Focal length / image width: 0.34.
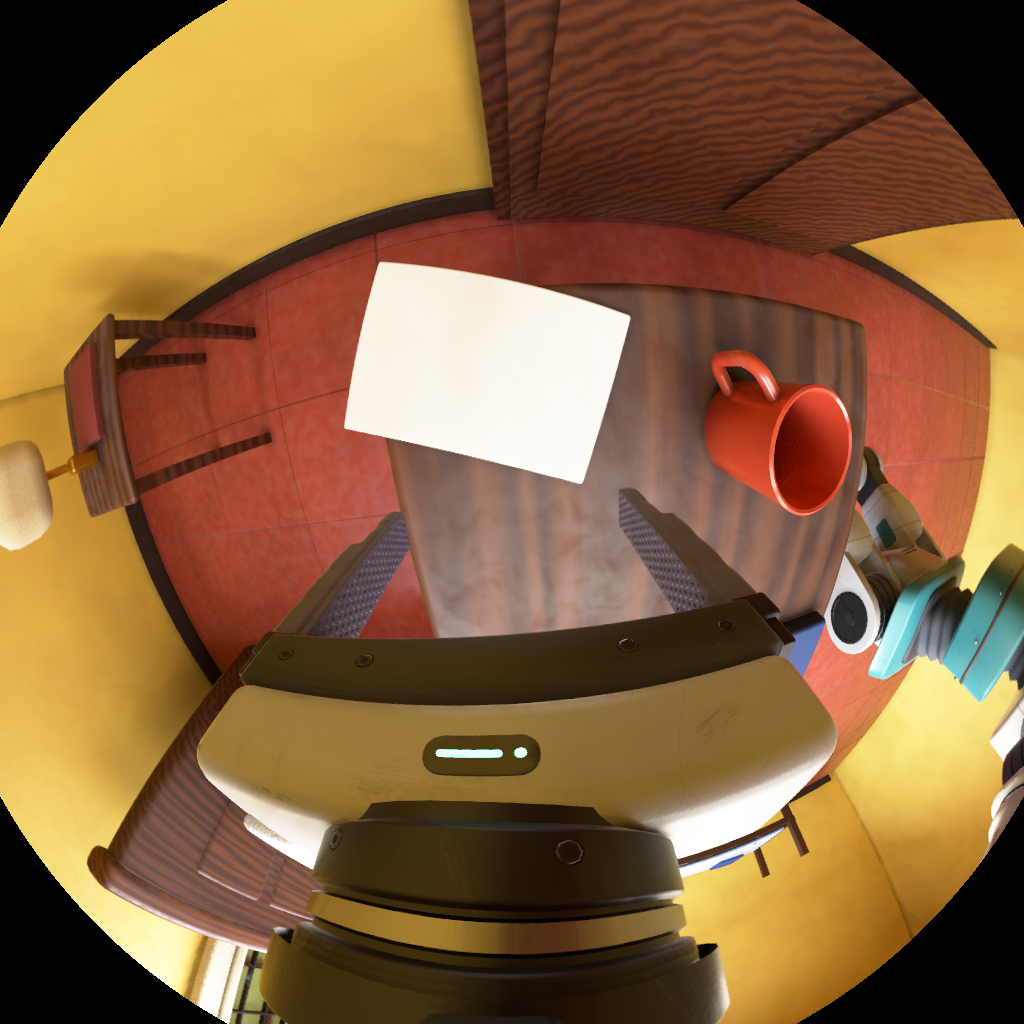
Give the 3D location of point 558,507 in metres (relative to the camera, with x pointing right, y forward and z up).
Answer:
(0.038, 0.288, 0.004)

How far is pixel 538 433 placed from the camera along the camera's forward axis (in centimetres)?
26.2

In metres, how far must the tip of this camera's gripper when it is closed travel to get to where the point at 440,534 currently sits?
0.109

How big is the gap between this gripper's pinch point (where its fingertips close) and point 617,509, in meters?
0.120

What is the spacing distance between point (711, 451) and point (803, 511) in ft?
0.308

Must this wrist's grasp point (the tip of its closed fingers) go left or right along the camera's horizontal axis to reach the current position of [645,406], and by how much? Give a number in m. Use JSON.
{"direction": "right", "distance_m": 0.106}

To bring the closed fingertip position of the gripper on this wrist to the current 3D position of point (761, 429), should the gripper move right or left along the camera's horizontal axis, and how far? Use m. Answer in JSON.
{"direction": "right", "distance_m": 0.158}

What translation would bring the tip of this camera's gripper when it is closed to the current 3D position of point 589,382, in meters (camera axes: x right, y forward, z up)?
(0.058, 0.039, 0.100)

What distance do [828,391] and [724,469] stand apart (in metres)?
0.111

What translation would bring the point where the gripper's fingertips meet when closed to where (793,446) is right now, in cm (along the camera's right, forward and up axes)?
(24.1, 2.3, 6.0)

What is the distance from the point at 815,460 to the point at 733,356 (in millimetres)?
116

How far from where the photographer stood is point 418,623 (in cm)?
125.3

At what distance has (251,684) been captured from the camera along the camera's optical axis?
63 millimetres

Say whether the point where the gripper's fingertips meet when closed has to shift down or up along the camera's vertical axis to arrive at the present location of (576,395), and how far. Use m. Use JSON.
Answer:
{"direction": "up", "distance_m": 0.091}

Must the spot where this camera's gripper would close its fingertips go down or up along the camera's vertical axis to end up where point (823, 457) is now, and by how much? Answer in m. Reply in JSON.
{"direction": "up", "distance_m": 0.046}

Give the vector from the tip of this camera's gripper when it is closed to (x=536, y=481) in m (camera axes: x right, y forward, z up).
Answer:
(0.020, 0.072, 0.028)

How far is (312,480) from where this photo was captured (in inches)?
41.63

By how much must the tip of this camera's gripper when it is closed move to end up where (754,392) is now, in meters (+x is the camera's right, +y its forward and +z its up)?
(0.172, -0.009, 0.088)

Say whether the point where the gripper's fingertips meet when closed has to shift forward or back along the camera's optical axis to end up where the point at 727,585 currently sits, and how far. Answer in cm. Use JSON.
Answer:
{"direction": "back", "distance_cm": 11.2}

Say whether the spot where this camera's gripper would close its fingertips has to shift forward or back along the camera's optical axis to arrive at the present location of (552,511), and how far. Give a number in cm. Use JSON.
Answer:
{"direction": "forward", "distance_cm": 8.1}
